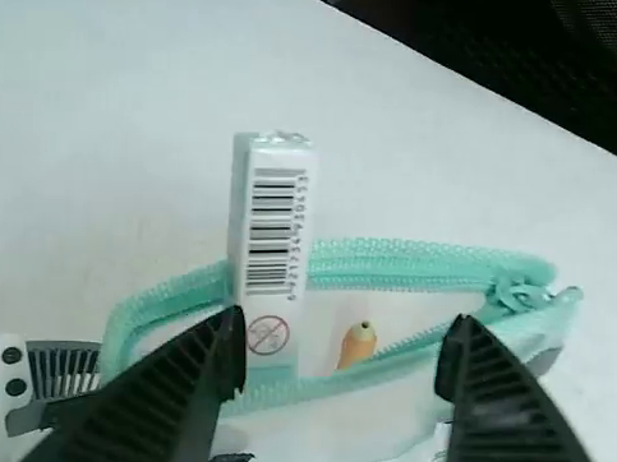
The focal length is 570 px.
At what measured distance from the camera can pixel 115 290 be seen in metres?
0.337

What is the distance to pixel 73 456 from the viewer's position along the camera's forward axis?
86mm

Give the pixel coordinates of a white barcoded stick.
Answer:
[270,227]

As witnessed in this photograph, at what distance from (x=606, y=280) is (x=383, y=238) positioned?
5.65 inches

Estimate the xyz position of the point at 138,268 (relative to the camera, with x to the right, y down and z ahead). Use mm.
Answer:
(-103, 23, 345)

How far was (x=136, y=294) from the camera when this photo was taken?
337 millimetres

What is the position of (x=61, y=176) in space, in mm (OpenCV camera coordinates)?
(-161, -35, 371)

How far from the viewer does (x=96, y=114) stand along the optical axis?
0.399m

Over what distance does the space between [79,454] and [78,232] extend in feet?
0.947

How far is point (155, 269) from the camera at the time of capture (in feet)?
1.135

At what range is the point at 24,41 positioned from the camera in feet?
1.390

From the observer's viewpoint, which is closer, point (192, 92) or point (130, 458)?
point (130, 458)

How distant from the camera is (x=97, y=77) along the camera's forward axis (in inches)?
16.33

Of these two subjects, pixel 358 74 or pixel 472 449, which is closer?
pixel 472 449

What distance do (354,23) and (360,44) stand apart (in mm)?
22

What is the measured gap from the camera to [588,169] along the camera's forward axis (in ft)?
1.384

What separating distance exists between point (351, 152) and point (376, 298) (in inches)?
4.37
